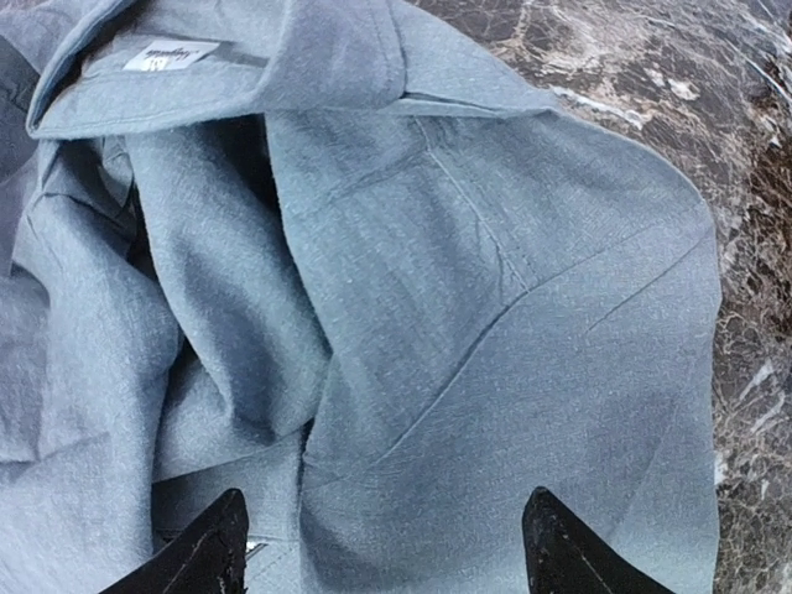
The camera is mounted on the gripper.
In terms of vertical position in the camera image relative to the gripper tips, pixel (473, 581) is further down.
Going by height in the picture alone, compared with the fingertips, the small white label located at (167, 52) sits higher.
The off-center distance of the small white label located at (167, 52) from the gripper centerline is 3.2 in to the left.
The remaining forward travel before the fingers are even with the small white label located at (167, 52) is 3.6 in.
